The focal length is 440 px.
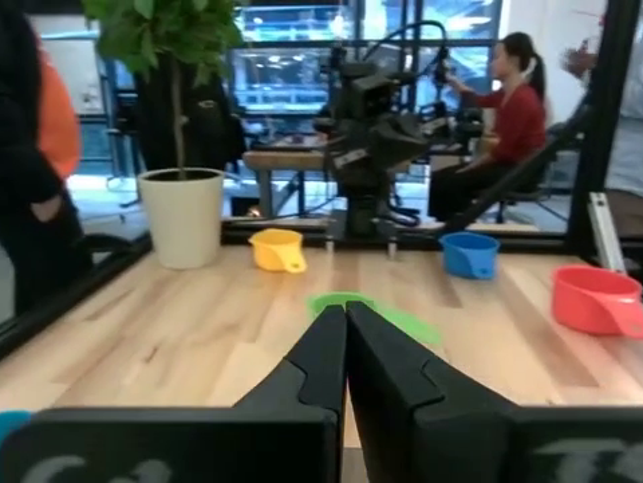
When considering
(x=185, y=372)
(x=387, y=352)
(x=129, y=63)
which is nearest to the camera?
(x=387, y=352)

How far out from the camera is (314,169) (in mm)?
2141

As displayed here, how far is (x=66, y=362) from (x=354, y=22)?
3.956 m

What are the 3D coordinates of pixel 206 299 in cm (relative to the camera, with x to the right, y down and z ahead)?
(-15.1, 7.7, 56.5)

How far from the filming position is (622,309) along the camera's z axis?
18.28 inches

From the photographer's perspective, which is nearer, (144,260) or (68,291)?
(68,291)

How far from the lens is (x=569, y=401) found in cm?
38.3

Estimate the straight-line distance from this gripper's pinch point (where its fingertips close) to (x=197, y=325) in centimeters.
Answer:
42.7

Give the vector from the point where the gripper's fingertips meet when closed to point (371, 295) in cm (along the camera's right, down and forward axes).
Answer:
(6.1, 5.3, 47.7)

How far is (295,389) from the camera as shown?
2.46 inches

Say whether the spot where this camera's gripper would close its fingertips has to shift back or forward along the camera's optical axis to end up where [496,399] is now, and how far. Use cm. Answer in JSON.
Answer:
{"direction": "back", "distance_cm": 4.8}

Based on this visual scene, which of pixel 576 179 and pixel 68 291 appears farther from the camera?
pixel 576 179

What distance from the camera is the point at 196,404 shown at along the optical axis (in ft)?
1.215

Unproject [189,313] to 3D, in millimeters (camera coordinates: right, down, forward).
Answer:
(-163, 88, 527)

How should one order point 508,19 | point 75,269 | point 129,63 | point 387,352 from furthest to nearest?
point 508,19, point 75,269, point 129,63, point 387,352

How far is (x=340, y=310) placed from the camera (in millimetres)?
100

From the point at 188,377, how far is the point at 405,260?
1.367 ft

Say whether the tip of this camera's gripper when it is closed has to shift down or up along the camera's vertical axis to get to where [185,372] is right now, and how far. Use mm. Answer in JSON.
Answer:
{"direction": "down", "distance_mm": 106}

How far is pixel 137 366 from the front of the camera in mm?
420

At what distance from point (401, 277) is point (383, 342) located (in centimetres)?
58.0

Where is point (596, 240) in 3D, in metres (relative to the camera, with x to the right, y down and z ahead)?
(0.428, -0.001, 0.690)

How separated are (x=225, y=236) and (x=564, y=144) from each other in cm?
58.3

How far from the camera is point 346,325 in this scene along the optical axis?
0.091m

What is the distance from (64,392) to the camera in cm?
37.9

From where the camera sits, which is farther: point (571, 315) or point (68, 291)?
point (68, 291)

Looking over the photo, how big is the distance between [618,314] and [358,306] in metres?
0.476

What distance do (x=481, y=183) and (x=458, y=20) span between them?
221.3 centimetres
